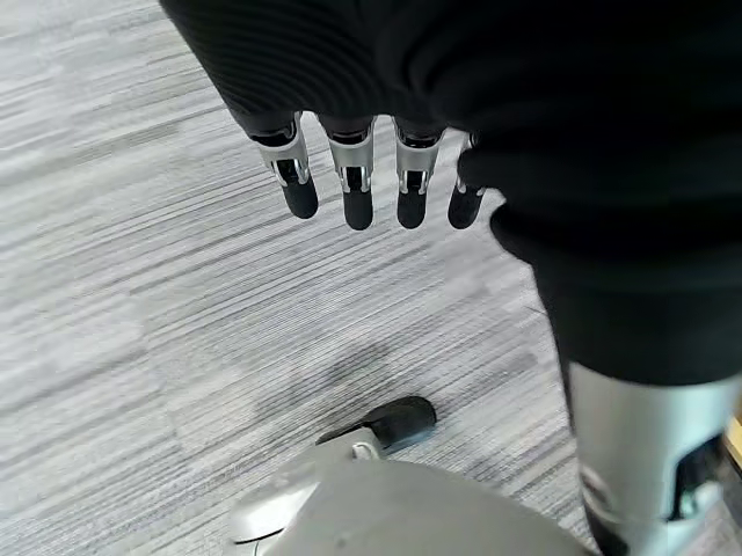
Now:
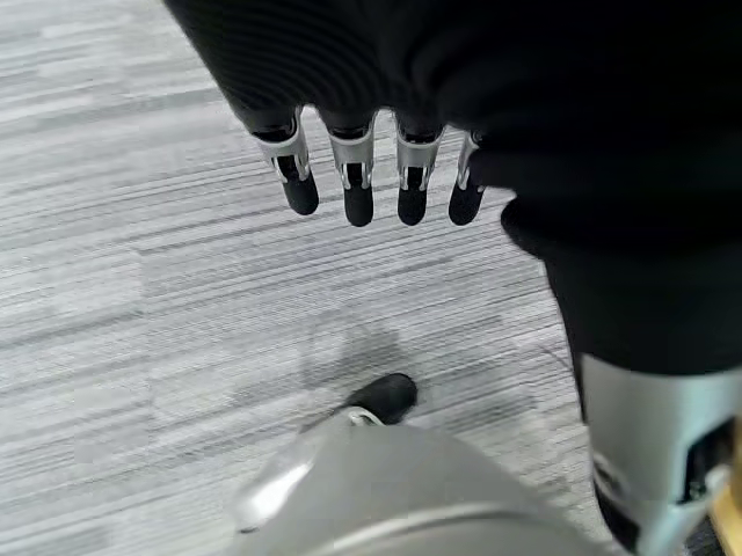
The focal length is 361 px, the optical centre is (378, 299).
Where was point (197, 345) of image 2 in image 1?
[208, 370]
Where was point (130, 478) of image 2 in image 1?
[170, 512]
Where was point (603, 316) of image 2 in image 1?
on the gripper
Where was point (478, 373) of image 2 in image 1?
[476, 342]
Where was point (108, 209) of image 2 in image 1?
[86, 255]
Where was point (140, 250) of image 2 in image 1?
[130, 289]
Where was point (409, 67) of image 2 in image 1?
on the gripper
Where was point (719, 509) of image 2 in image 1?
hidden
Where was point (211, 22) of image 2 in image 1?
on the gripper
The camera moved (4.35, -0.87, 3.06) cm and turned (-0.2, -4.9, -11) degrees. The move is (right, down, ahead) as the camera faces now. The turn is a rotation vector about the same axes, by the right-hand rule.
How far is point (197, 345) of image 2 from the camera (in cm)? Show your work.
Match in image 1: (208, 370)
Lens distortion: small
Without the rotation = (208, 370) rotated by (0.2, 4.9, 11) degrees = (235, 337)
Parallax in x = 235 − 197 = 38 px
Pixels from centre = 235 − 378 = -143 px
Depth = (focal length × move right − pixels from centre × move ahead) ÷ parallax = (361 × 4.35 − (-143) × 3.06) ÷ 38 = (1570.35 − (-437.58)) ÷ 38 = 2007.93 ÷ 38 = 52.8 cm
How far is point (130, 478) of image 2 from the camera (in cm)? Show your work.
Match in image 1: (170, 512)
Lens distortion: small
Without the rotation = (170, 512) rotated by (0.2, 4.9, 11) degrees = (175, 462)
Parallax in x = 175 − 130 = 45 px
Pixels from centre = 175 − 378 = -203 px
Depth = (focal length × move right − pixels from centre × move ahead) ÷ parallax = (361 × 4.35 − (-203) × 3.06) ÷ 45 = (1570.35 − (-621.18)) ÷ 45 = 2191.53 ÷ 45 = 48.7 cm
